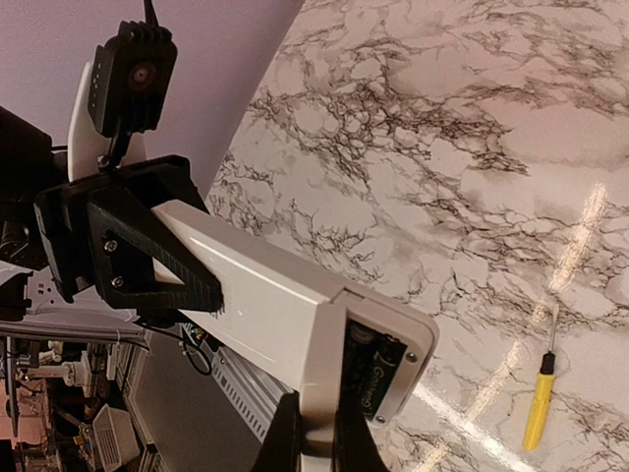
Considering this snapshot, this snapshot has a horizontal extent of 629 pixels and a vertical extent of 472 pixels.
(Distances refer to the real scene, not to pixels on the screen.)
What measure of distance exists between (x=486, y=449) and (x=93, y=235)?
391 millimetres

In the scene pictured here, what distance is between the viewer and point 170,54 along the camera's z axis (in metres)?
0.14

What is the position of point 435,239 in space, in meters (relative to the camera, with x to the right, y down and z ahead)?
(0.145, 0.007, 0.364)

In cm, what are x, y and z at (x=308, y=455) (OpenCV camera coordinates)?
(0.0, 5.9, 7.7)

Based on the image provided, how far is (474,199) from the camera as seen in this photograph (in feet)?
1.12

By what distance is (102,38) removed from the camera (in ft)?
1.58

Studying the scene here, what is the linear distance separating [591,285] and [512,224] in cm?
10.5

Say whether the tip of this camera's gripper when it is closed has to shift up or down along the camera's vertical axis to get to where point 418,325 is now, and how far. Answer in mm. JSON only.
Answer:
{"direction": "up", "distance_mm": 22}

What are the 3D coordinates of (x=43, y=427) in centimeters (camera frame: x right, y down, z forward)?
(-263.1, 193.3, 228.7)

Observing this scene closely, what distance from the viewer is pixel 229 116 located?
0.71 m

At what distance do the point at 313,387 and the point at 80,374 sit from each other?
1497mm

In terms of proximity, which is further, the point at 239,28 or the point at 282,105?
the point at 239,28

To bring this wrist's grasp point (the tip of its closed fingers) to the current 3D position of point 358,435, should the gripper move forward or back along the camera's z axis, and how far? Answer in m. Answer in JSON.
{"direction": "back", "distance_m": 0.025}

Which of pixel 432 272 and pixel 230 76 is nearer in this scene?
pixel 432 272

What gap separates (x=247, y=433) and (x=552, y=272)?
1.668 feet

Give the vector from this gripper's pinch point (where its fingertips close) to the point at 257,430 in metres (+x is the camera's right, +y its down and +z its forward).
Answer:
(-0.082, 0.268, 0.392)

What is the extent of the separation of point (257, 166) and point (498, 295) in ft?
1.49

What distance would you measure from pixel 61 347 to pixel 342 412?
1418mm

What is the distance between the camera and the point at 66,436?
2280mm

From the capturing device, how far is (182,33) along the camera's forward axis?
22.40 inches

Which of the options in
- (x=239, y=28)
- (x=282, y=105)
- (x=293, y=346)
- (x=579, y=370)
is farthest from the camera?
(x=239, y=28)

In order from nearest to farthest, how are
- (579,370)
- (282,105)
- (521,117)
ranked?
1. (579,370)
2. (521,117)
3. (282,105)

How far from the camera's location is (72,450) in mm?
2108

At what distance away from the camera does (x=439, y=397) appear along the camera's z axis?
12.68 inches

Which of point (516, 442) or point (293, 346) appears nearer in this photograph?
point (293, 346)

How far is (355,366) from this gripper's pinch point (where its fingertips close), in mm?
22

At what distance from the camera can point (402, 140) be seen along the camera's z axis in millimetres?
414
